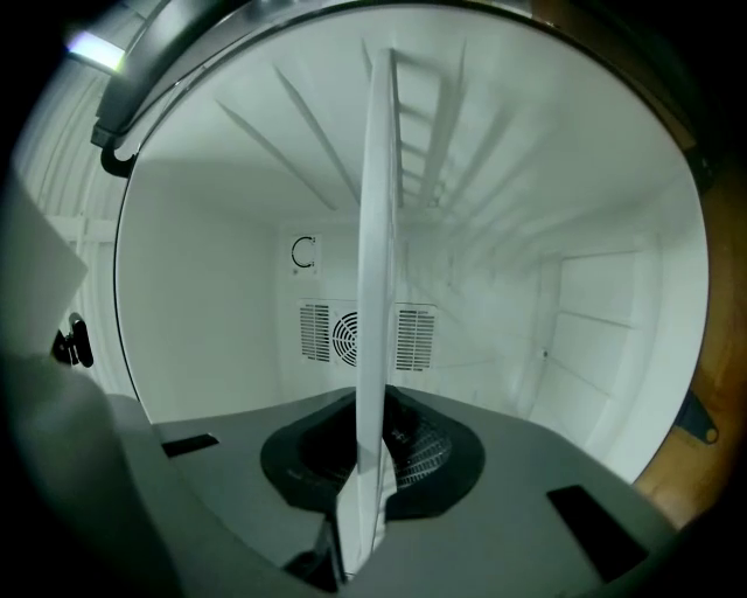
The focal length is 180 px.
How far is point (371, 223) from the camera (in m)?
0.071
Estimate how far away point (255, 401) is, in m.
0.208
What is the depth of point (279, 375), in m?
0.268
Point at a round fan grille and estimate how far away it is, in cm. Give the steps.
Location: (346, 328)
Edge pixels: (344, 315), (344, 360)
Apparent span = 360 - 315 = 45 px
Physical span: about 6.5 cm
Depth = focal length * physical span / apparent span = 180 * 6.5 / 45 = 26.0 cm
